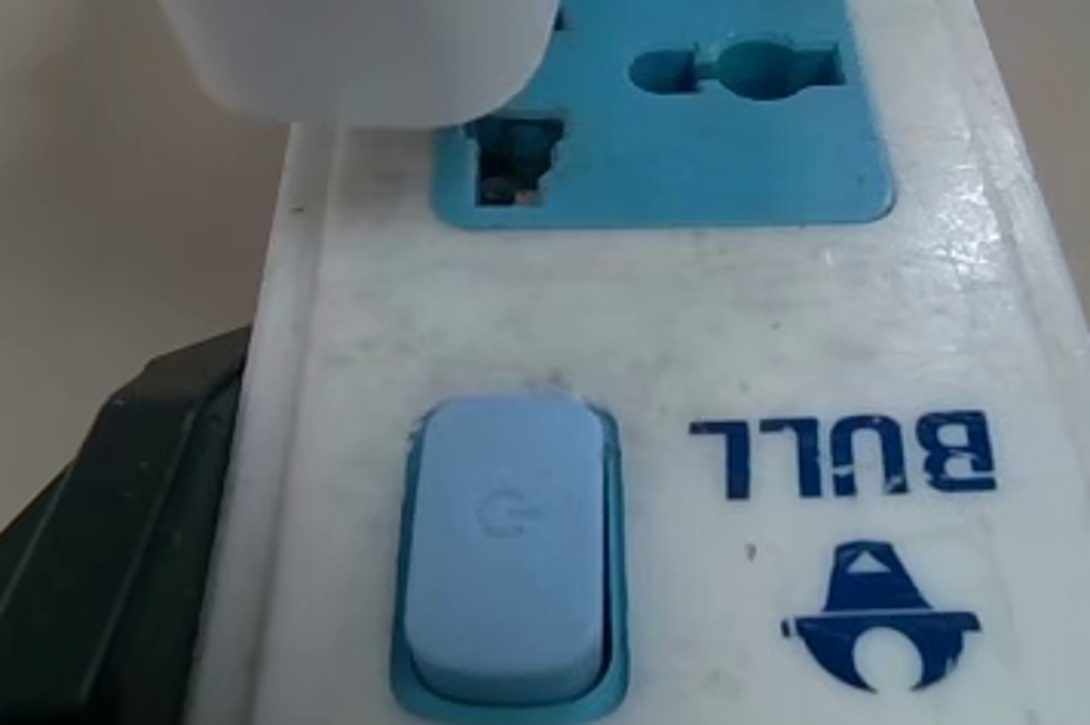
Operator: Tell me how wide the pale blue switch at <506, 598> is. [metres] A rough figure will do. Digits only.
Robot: 0.01
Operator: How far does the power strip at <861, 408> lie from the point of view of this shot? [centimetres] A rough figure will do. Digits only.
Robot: 7
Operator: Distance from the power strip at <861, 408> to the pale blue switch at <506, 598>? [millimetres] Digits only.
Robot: 25
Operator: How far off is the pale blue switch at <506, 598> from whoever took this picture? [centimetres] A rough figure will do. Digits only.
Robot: 6
